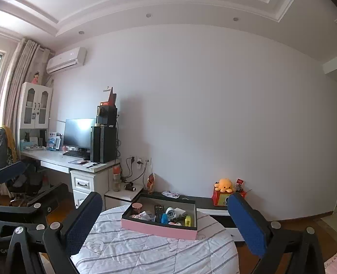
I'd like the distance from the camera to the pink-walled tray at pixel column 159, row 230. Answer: 0.45 m
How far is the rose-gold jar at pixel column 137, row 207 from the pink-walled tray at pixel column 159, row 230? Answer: 0.14 m
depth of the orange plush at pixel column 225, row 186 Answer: 1.33 m
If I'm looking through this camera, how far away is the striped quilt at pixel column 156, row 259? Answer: 0.33 m
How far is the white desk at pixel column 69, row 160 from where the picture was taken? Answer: 1.36 m
